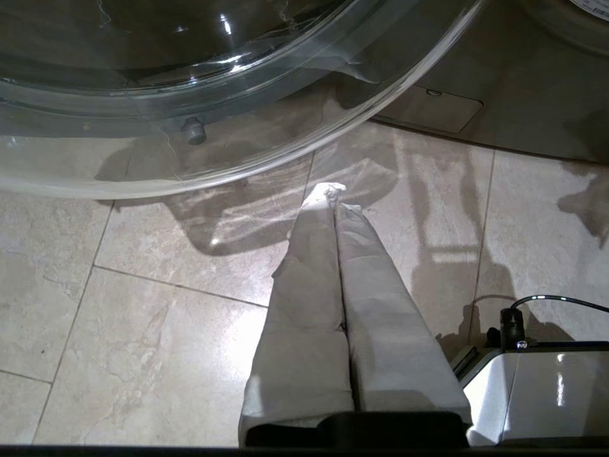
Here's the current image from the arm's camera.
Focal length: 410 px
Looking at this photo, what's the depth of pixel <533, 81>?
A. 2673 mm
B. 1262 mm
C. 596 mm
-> C.
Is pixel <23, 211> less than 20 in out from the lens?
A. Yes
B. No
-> B.
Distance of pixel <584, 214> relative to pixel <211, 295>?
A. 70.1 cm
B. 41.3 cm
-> A.
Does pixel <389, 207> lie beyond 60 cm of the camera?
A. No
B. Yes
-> B.
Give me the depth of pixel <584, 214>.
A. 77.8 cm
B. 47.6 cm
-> A.
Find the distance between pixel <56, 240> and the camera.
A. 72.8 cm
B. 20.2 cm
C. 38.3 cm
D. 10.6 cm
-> A.
